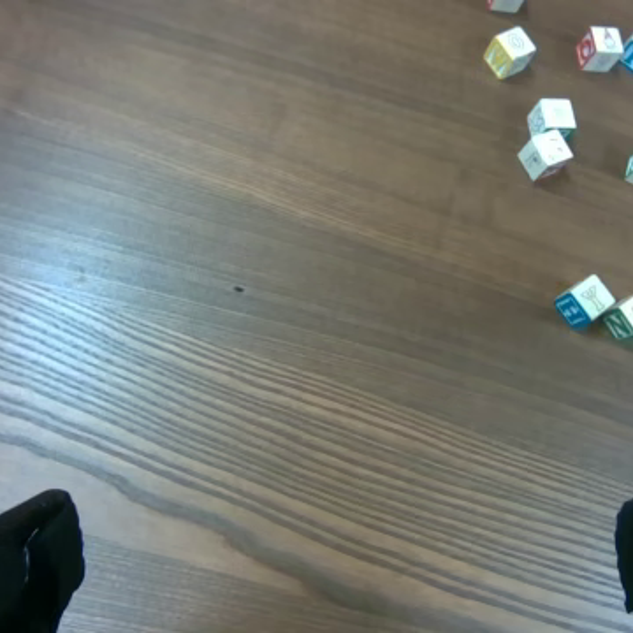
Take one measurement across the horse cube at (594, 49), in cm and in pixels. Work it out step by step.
Real size ≈ 4.2 cm
Edges: (577, 49), (623, 49)
Size in pixels = 623 - 577 = 46 px
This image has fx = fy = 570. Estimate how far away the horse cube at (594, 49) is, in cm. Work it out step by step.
Depth = focal length · real size / size in pixels = 570 · 4.2 / 46 = 52.0 cm
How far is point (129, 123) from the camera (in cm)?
46.6
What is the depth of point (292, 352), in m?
0.439
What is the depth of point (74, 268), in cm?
42.6
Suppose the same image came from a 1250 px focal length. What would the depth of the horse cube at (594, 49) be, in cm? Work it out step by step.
Depth = focal length · real size / size in pixels = 1250 · 4.2 / 46 = 114.1 cm
